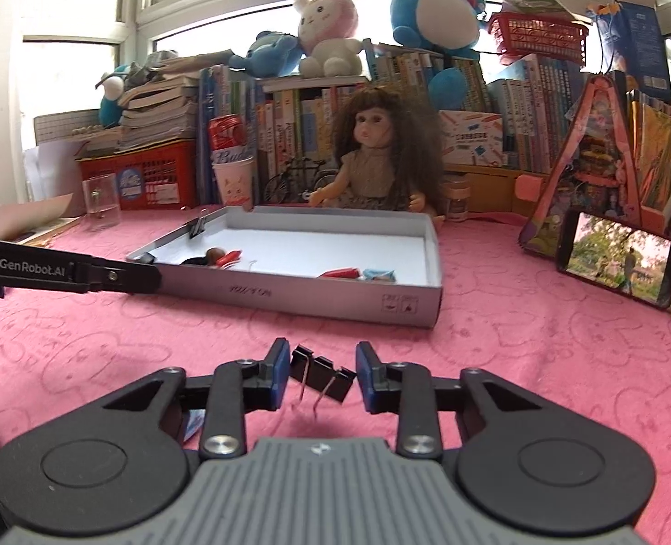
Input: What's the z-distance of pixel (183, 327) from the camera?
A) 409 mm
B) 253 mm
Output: B
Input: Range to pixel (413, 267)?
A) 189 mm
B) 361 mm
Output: B
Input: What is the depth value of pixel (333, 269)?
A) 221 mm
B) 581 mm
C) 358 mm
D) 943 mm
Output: C
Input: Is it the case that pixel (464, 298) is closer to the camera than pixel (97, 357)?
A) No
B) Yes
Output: A
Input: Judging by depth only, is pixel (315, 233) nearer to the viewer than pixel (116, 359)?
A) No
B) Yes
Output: A
